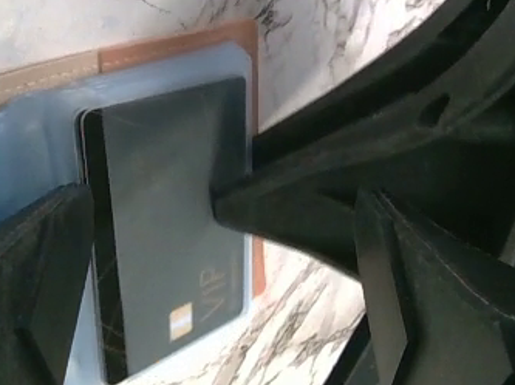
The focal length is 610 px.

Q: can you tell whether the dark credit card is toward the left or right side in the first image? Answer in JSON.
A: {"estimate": "left"}
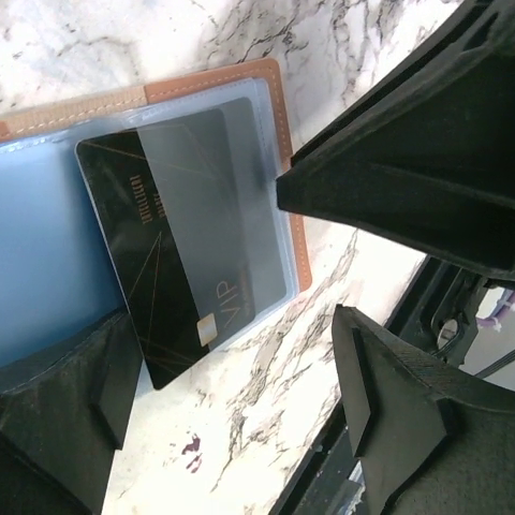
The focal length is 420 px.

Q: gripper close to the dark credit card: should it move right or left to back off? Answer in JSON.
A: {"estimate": "right"}
